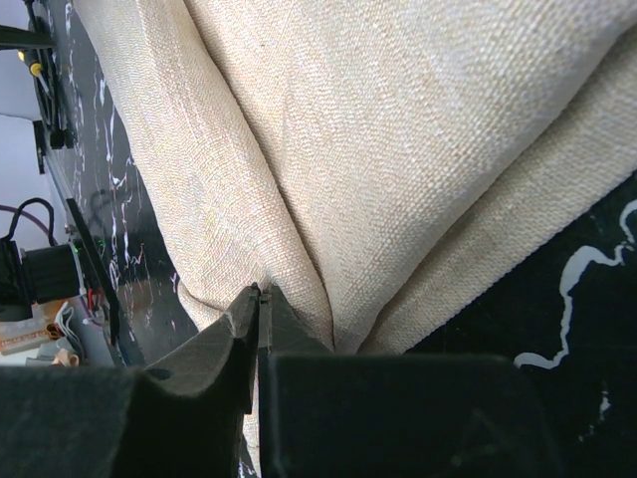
Find the depth of the surface at (x=294, y=214). Measure in mm. Leave out the unit.
133
what is distance of the surface at (x=561, y=373) to the camera
Measure in mm. Leave out the unit.
84
Which of these is closer to the viewer: the surface at (x=339, y=192) or the surface at (x=14, y=333)?
surface at (x=339, y=192)
Between the surface at (x=294, y=214) and the surface at (x=561, y=373), how far is it (mm)? Leave out the unit.
79
Check whether the distance from the camera to the surface at (x=348, y=302) exceeds 200 millimeters. (yes/no)
No
